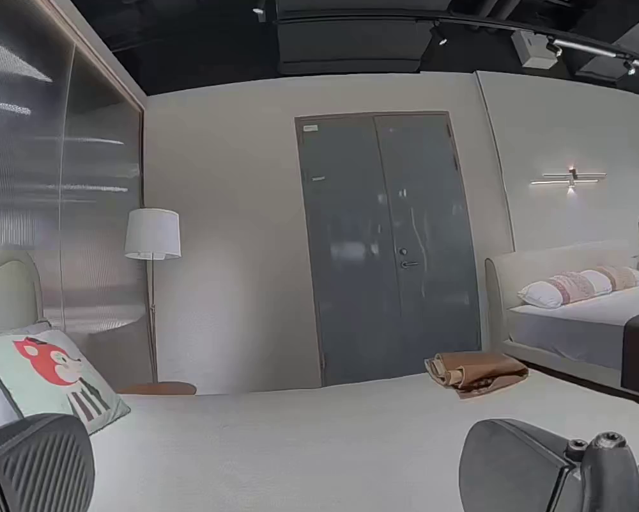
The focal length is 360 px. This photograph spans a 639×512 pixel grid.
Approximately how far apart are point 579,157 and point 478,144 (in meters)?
1.347

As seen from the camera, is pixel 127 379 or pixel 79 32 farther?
pixel 127 379

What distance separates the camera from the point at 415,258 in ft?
10.116

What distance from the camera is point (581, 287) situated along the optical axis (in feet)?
8.365

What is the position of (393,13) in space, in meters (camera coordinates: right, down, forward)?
(0.608, -1.824, 2.334)

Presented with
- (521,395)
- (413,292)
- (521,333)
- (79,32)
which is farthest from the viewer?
(413,292)

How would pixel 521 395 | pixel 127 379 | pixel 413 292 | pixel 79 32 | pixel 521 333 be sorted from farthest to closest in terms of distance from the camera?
pixel 413 292
pixel 521 333
pixel 127 379
pixel 79 32
pixel 521 395

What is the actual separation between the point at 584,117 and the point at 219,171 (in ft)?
13.501

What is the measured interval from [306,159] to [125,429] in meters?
2.595

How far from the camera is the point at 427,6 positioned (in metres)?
2.285

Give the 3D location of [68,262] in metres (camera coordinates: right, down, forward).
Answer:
(-1.381, 0.043, 1.687)

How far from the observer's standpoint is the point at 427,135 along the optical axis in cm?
318.1

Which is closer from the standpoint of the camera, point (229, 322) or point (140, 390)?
point (140, 390)

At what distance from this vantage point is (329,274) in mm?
3006

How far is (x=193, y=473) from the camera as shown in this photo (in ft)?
2.222

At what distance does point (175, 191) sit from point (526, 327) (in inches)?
122.46

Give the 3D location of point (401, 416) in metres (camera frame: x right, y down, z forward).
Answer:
(0.239, 0.451, 0.952)

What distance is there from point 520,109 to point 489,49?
76.4cm

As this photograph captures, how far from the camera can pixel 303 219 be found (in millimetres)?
3011

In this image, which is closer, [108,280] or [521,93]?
[108,280]

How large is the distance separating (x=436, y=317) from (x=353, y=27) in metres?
2.506

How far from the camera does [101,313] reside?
200.8cm

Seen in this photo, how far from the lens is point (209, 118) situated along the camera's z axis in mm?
3032
